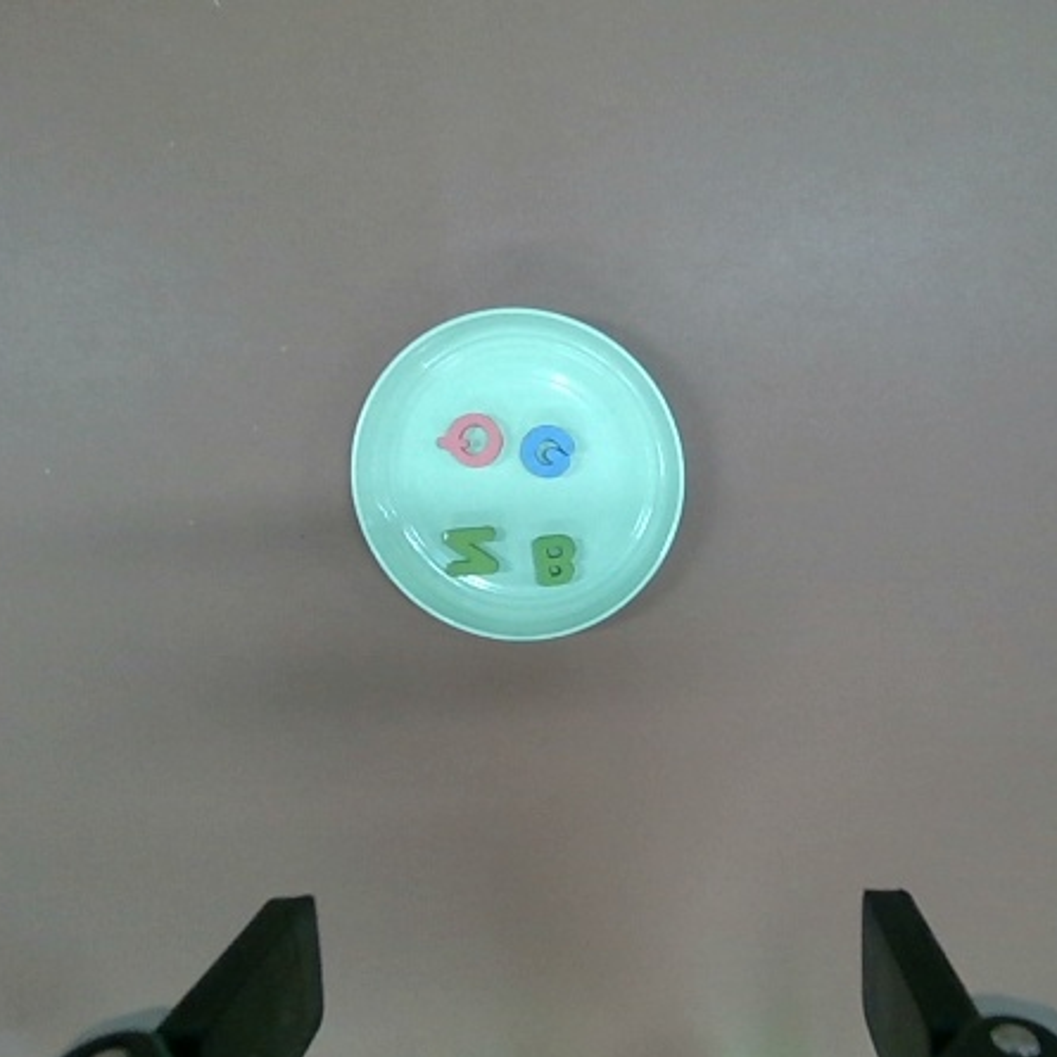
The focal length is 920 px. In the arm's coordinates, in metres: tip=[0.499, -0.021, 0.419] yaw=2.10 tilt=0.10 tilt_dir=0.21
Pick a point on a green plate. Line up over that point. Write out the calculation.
Green plate: at (516, 452)
Where the gripper would land: (648, 530)
Gap right in the picture ≈ -0.081 m
Gap up in the picture ≈ 0.048 m
Picture right, in the arm's axes = (cos(yaw), sin(yaw)) = (cos(2.10), sin(2.10)) = (-0.505, 0.863)
Picture up, in the arm's axes = (-sin(yaw), cos(yaw)) = (-0.863, -0.505)
Move = gap right × picture right + gap up × picture up = -0.081 × (-0.505, 0.863) + 0.048 × (-0.863, -0.505) = (-0.001, -0.094) m
New position = tip + move = (0.499, -0.021) + (-0.001, -0.094) = (0.498, -0.115) m
Length of the move = √((-0.001)² + (-0.094)²) = 0.094 m
Already lined up (within 0.02 m)? 0.094 ≥ 0.02, so no
